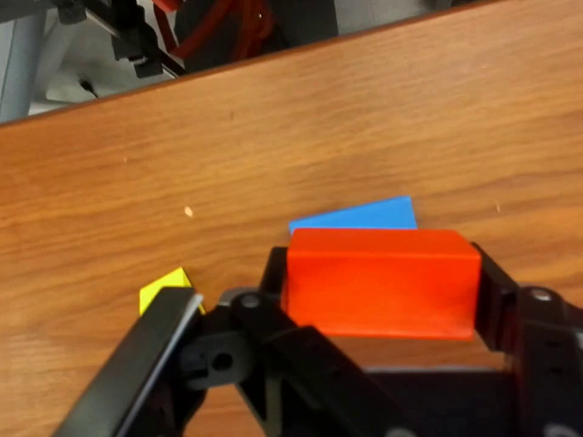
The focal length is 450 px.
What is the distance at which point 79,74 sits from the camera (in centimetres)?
104.0

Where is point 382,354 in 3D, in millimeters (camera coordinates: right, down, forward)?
(51, 76, 249)

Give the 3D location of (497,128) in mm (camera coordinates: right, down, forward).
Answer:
(109, -48, 234)

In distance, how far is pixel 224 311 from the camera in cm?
12.0

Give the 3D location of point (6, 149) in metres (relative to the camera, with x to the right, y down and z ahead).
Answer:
(-0.180, -0.044, 0.286)

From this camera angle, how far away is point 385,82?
244 mm

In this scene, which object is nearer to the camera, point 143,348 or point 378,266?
point 143,348

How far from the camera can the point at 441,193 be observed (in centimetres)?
23.9

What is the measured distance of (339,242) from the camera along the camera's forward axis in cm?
15.2

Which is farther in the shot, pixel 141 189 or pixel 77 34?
pixel 77 34

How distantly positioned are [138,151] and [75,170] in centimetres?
4.3

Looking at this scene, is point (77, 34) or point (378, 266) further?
point (77, 34)

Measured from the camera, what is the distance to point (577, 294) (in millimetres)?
229

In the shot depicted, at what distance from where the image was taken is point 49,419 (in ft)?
0.922

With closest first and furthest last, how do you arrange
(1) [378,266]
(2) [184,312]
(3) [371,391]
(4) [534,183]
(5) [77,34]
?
(3) [371,391]
(2) [184,312]
(1) [378,266]
(4) [534,183]
(5) [77,34]

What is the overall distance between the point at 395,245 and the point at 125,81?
102.0 cm

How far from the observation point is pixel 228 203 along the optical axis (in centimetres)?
26.0

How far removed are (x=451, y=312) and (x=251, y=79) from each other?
17.6 cm

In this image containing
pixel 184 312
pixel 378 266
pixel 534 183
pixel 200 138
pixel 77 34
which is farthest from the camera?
pixel 77 34

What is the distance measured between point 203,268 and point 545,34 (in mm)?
225

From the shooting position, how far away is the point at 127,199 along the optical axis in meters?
0.271

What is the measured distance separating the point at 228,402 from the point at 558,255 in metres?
0.200

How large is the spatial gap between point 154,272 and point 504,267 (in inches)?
7.80
